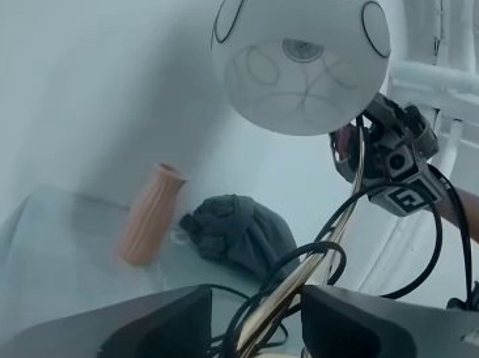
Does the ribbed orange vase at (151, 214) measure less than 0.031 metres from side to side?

nope

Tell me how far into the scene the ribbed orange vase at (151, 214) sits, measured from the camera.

Close to 20.6 centimetres.

